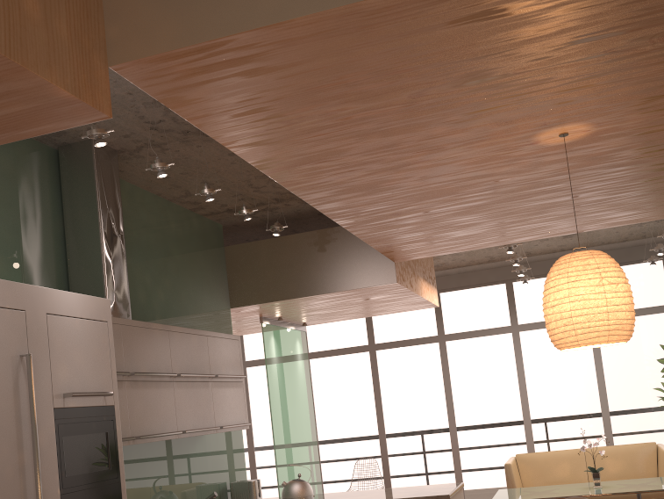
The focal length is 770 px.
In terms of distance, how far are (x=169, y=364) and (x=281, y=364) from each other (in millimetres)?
3156

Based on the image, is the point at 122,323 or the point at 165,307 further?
the point at 165,307

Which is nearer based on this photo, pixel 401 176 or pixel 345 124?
pixel 345 124

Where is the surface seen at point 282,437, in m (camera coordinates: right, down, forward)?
(-0.51, 1.92, 7.80)

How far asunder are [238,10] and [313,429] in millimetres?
6801

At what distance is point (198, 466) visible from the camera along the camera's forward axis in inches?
233

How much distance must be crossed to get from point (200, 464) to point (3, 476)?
10.2ft

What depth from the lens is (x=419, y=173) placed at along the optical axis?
4178 mm

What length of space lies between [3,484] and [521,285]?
8596 millimetres

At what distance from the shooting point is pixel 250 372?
1159 cm

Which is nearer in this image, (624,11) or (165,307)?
(624,11)

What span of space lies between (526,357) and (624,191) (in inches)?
226

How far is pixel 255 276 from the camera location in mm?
7013

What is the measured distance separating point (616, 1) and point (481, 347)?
27.6ft

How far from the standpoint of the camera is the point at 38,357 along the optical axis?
3.31 meters

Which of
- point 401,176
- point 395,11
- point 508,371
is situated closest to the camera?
point 395,11

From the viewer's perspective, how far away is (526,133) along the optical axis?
3.73m

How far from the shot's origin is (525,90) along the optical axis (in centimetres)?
322

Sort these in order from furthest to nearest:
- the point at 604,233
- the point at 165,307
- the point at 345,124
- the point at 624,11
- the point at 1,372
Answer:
the point at 604,233
the point at 165,307
the point at 345,124
the point at 1,372
the point at 624,11

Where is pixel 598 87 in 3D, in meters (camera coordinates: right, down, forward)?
(1.10, -0.66, 3.27)

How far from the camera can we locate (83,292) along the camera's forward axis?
15.4 ft

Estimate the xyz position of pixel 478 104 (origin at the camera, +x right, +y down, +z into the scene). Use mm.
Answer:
(612, -599, 3307)

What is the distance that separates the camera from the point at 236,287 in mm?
7051
